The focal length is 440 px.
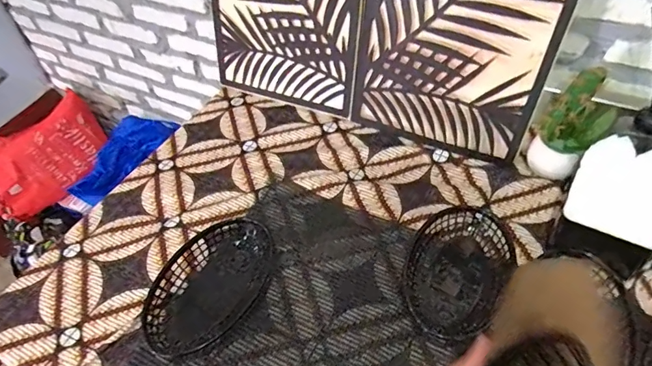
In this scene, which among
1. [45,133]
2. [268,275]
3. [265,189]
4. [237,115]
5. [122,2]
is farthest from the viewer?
[45,133]

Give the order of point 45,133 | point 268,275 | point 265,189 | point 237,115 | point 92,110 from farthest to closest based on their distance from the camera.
point 92,110 → point 45,133 → point 237,115 → point 265,189 → point 268,275

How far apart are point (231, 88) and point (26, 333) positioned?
1.852 ft

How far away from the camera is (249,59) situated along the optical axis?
868 mm

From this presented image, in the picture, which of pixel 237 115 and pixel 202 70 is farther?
pixel 202 70

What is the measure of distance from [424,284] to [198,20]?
84.5cm

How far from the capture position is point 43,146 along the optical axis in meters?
1.30

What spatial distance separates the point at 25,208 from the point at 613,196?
1513mm

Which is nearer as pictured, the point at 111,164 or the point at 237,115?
the point at 237,115

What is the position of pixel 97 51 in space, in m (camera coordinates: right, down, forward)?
(-0.699, -0.401, 1.315)

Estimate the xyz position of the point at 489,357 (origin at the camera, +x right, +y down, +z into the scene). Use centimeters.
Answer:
(11.6, 12.5, 31.5)

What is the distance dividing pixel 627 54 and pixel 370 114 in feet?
1.32

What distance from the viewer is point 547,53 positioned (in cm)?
63.8

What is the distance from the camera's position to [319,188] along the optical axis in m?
0.72

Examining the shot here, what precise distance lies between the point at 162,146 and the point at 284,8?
33.6 centimetres

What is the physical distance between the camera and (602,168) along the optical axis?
61.2 centimetres

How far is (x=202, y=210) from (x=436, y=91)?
43.3 cm

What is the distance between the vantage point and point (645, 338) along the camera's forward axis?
1.691ft

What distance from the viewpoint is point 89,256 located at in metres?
0.65

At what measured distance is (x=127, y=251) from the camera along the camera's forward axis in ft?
2.14

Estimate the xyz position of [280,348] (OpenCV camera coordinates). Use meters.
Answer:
(-0.058, 0.209, 0.548)

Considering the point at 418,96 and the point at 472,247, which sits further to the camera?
the point at 418,96

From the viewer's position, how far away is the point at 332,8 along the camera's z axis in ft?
2.44
